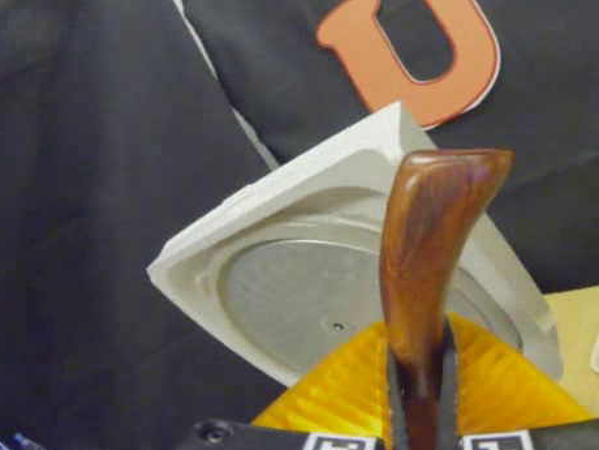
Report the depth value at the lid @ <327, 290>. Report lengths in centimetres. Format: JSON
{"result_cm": 24}
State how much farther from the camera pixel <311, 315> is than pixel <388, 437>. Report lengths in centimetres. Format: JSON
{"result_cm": 19}
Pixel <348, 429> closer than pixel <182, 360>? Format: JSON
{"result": true}
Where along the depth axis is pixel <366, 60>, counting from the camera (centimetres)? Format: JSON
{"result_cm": 65}
